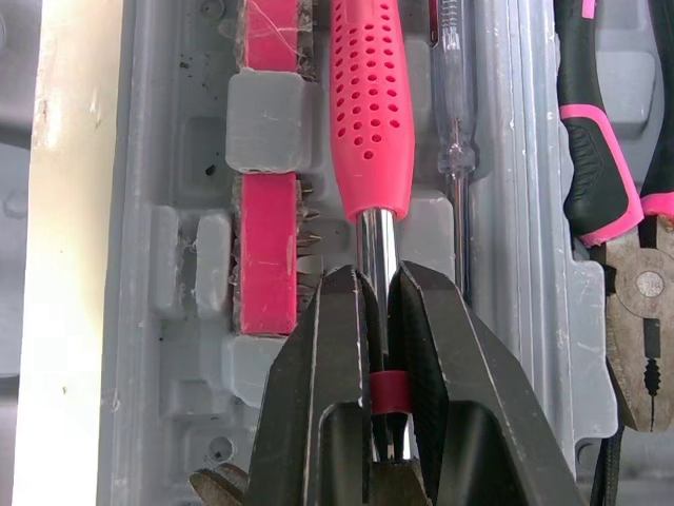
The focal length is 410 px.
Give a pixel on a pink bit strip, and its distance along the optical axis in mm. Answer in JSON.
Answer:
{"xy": [269, 253], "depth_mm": 120}

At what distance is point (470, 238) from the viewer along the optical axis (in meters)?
0.126

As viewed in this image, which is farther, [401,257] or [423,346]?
[401,257]

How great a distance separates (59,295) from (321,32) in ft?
0.392

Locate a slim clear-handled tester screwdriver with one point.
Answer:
[451, 106]

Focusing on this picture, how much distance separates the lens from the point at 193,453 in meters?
0.123

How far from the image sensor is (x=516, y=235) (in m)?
0.123

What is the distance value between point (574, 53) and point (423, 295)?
4.10 inches

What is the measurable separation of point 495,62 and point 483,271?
0.065 m

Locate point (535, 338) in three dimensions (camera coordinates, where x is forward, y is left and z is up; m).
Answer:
(0.118, -0.057, -0.025)

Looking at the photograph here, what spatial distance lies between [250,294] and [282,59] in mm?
71

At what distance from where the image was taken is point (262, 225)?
0.394 feet

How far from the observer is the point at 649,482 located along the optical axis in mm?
131

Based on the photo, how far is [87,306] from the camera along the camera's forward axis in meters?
0.134

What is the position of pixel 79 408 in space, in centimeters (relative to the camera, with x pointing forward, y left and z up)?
(13.1, 8.2, -5.0)

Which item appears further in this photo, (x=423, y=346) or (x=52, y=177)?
(x=52, y=177)

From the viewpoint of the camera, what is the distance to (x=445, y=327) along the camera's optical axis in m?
0.067

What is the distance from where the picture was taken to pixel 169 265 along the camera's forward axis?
0.121 m

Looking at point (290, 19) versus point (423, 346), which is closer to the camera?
point (423, 346)
